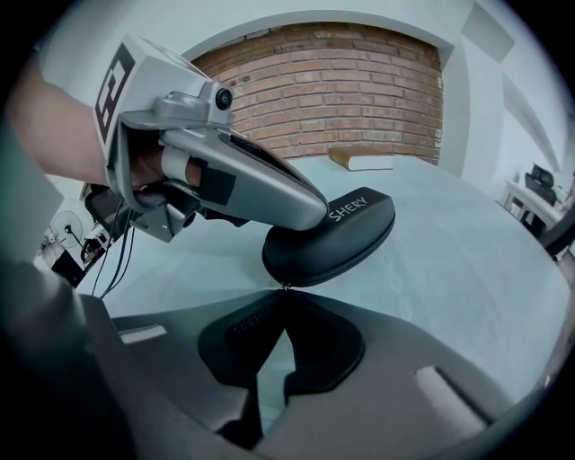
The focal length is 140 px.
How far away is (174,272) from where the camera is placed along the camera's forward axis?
159mm

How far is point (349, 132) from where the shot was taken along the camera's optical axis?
56.4 centimetres

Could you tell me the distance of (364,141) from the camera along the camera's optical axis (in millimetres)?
579

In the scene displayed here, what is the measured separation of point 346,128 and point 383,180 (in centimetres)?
44.3

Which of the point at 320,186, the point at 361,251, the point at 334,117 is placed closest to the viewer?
the point at 361,251

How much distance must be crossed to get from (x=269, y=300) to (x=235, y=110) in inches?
32.32

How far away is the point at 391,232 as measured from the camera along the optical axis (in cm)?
16.0

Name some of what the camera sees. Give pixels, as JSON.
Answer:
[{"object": "glasses case", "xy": [332, 238]}]

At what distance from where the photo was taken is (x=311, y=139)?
609 mm

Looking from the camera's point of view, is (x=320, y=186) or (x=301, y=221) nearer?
(x=301, y=221)

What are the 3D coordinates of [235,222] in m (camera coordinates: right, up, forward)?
(-0.054, 0.003, 0.133)

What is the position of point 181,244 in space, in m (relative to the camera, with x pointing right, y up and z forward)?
(-0.196, -0.036, 0.210)

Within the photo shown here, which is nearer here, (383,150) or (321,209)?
(321,209)

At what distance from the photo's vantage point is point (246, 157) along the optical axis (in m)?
0.09

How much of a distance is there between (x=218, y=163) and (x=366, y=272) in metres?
0.16

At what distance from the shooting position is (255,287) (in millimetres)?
133

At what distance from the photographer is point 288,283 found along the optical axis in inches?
4.00

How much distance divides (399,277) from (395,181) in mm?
295
